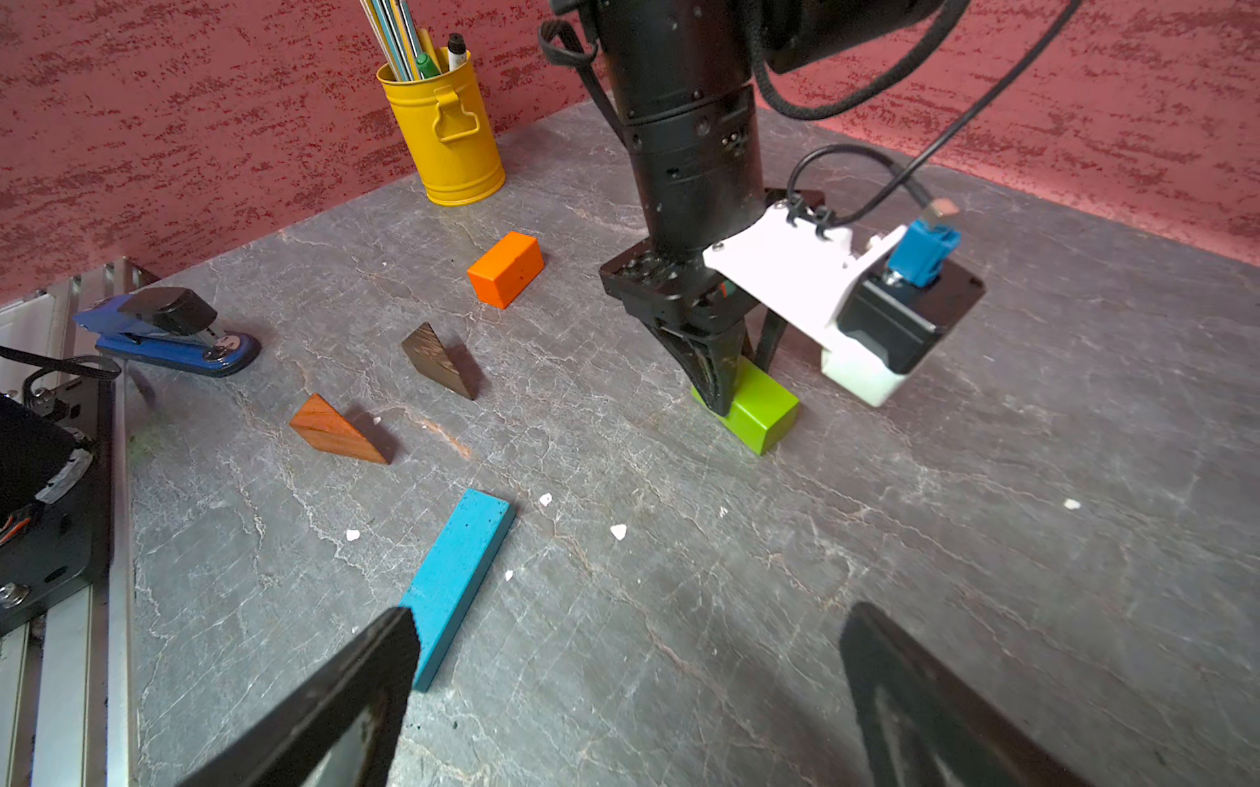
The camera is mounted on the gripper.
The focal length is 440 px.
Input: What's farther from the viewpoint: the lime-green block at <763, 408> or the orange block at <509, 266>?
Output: Farther: the orange block
